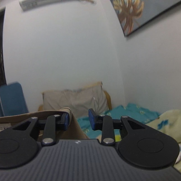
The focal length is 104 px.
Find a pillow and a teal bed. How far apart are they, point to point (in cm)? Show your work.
Pillow: pixel (75, 98), depth ≈ 107.4 cm
Teal bed: pixel (125, 112), depth ≈ 90.5 cm
Gap across the image ≈ 50.3 cm
Depth gap = 107.4 - 90.5 = 16.9 cm
Total distance = √(gap across the image² + depth gap²) = √(50.3² + 16.9²) = 53.1 cm
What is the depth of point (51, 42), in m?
1.189
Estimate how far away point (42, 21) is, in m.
1.158
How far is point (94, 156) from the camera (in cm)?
4.3
